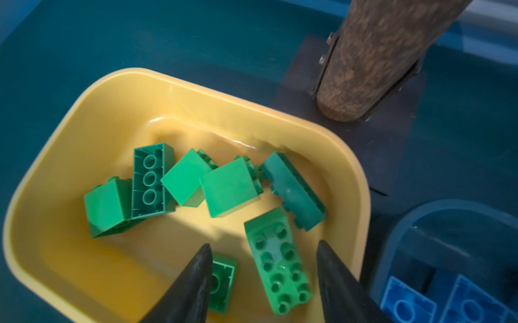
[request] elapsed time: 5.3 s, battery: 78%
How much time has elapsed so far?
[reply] The elapsed time is 5.3 s.
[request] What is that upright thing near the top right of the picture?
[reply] It looks like a thick brown cylindrical post standing on a dark flat base.
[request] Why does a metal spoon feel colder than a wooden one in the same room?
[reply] Metal conducts heat away from your hand faster than wood does, so it feels colder even at the same temperature.
[request] Determine the lateral and vertical displacement of the end effector required to align it with the oblong green lego at column 277, row 265 in the gripper's frame. Tell me briefly.
[reply] Approximately 12mm to the right and 34mm down.
[request] How much distance separates the camera from the yellow-orange tub at column 194, row 101? Tell me briefly.
[reply] I'd estimate 165mm.
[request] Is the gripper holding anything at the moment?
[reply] No, the fingers are open and don't appear to be holding anything.
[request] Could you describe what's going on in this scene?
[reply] A yellow tub with several green toy bricks in it sits on a dark blue-green surface, with two dark gripper fingers reaching in from the bottom edge. A blue container with blue bricks is at the lower right, and a brown post stands near the top.
[request] Is the gripper's aim off the yellow-orange tub at column 194, row 101 by no more than 48mm? Yes or no?
[reply] no
[request] Please report the distance between the lens and the oblong green lego at column 277, row 265. Tell me briefly.
[reply] 122mm.
